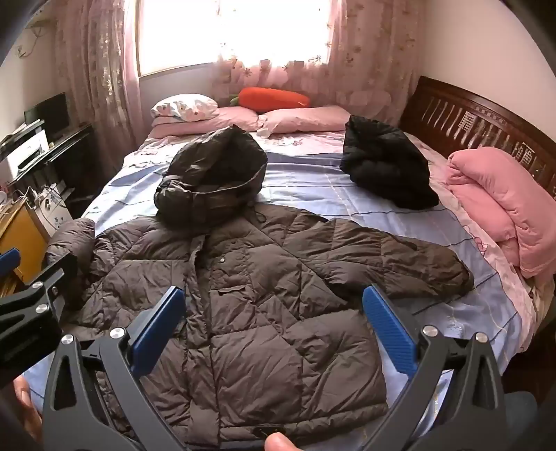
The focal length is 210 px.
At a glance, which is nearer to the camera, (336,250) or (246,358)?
(246,358)

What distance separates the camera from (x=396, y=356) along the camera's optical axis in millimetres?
68

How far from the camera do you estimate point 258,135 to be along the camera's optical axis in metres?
1.126

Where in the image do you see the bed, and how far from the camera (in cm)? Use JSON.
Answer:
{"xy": [382, 215], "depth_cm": 60.6}

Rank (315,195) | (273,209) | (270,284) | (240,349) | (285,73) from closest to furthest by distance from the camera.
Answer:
1. (240,349)
2. (270,284)
3. (273,209)
4. (315,195)
5. (285,73)

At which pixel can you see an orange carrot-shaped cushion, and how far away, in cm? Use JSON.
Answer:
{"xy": [275, 97], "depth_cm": 127.9}

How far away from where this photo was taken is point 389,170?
603 mm

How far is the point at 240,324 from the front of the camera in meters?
0.336

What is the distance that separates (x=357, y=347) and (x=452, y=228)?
0.599 meters

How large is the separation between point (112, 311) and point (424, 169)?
0.993 m

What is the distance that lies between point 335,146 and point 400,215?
1.897ft

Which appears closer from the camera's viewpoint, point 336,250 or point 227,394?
point 227,394

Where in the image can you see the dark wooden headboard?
(480, 121)

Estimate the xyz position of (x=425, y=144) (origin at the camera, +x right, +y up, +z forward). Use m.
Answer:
(1.155, 0.652, 1.256)

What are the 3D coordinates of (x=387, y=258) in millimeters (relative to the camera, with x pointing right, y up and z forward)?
(247, -64, 424)

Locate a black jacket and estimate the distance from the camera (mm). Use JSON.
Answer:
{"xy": [386, 167], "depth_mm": 611}

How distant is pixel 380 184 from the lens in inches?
25.23

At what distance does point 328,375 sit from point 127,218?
0.666 m

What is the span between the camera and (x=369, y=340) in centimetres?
28.7

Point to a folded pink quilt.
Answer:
(500, 205)

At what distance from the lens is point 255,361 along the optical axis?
0.284 m

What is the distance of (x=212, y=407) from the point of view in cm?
22.4
